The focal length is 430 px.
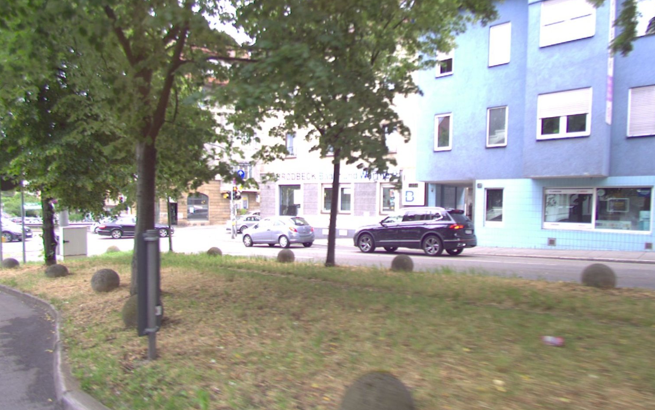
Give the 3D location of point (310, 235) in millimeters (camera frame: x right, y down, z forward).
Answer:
(-773, 1375, 19778)

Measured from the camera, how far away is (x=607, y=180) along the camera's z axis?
15104mm

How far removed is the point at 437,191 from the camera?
73.3ft

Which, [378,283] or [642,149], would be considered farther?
[642,149]

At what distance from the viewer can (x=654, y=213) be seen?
14215 millimetres

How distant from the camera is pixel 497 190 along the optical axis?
2099 centimetres

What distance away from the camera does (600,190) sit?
15.3 metres

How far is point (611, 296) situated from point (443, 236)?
8.54 meters

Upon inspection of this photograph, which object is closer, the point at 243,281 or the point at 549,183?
the point at 243,281

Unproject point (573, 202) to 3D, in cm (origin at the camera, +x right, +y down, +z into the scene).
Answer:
(940, -9, 1626)

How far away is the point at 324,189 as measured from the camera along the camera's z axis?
26.1 m

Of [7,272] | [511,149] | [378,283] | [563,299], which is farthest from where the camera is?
[511,149]

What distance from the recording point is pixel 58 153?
414 inches

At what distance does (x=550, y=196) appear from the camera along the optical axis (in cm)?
1661

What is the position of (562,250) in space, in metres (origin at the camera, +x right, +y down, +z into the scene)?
(8.87, 1.64, 16.04)

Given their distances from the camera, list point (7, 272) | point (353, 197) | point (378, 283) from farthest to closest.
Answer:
point (353, 197), point (7, 272), point (378, 283)

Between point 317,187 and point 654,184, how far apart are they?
16.6 m

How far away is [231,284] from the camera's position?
7.75m

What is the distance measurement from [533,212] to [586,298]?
12152 mm

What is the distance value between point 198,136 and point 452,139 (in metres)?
14.3

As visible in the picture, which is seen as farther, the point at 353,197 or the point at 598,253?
the point at 353,197

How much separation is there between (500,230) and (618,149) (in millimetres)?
5002

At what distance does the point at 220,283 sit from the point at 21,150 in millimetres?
8720
